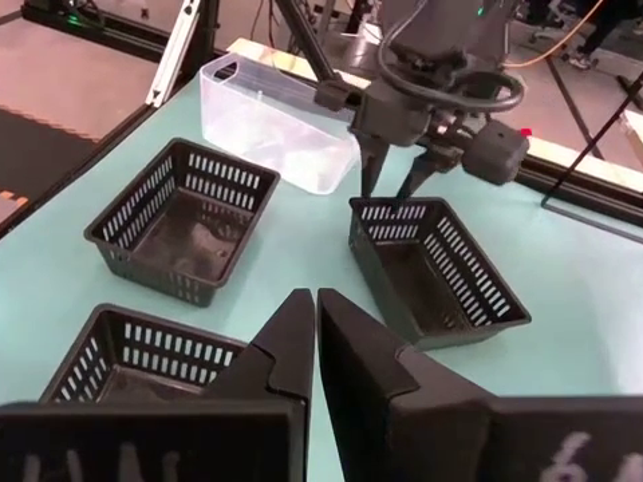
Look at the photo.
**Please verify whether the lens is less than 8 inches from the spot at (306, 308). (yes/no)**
Yes

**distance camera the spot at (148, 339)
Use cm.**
27.9 centimetres

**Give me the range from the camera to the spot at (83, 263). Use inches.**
13.5 inches

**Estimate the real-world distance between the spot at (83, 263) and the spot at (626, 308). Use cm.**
55.7 centimetres

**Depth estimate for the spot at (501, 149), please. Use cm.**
33.7 centimetres

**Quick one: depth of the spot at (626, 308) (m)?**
0.509 metres

